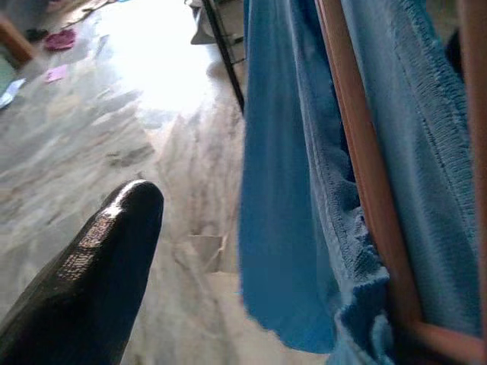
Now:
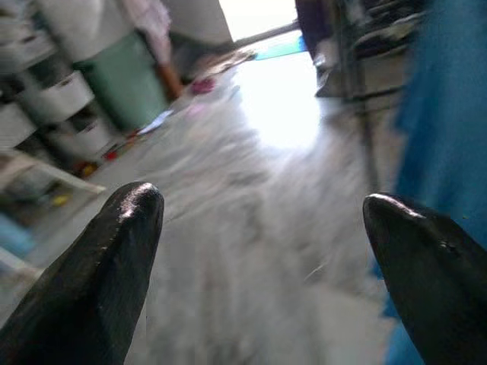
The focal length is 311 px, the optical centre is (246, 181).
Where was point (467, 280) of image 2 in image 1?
on the gripper
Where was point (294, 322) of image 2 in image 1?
[200, 320]
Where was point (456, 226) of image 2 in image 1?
on the gripper
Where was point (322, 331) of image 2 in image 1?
[229, 322]
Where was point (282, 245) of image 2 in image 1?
[176, 233]
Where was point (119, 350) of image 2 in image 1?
on the gripper
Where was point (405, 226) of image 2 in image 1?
on the gripper
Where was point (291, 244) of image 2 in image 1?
[185, 230]
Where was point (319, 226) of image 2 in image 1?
[213, 202]
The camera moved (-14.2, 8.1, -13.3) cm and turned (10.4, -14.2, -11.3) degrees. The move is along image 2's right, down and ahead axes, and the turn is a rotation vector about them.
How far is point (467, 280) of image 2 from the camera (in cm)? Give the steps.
Same point in image 1: it moves with the camera, so can't triangulate
Depth by eye ≈ 6.2 cm
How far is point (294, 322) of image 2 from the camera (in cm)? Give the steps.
Same point in image 1: (200, 320)
Lens distortion: small
With the camera's turn undone = (200, 320) rotated by (-10.4, 14.2, 11.3) degrees = (242, 386)
Shift in y = 386 - 322 = 64 px
Pixels from centre = 386 - 181 = 205 px
Depth = (focal length * move down - pixels from centre * move ahead) / shift = (311 * 8.1 - 205 * (-13.3)) / 64 = (2519.1 - (-2726.5)) / 64 = 5245.6 / 64 = 82.0 cm
